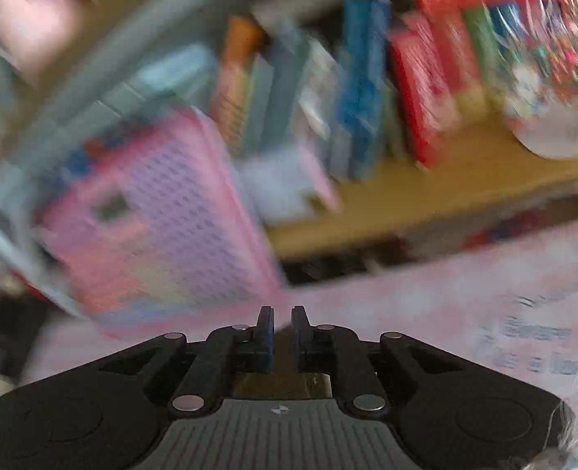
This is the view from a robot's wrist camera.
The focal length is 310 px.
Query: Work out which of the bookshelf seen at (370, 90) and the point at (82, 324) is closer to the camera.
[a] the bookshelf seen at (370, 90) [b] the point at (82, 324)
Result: [a] the bookshelf seen at (370, 90)
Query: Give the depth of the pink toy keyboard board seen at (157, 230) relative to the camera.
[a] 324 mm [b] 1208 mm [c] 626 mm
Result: [a] 324 mm
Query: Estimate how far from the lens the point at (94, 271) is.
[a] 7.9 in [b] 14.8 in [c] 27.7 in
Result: [b] 14.8 in
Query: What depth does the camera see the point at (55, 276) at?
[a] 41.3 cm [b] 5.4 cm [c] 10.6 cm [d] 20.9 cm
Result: [a] 41.3 cm
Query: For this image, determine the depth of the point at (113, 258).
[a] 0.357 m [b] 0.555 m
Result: [a] 0.357 m
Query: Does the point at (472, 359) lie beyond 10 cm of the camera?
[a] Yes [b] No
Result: [a] Yes
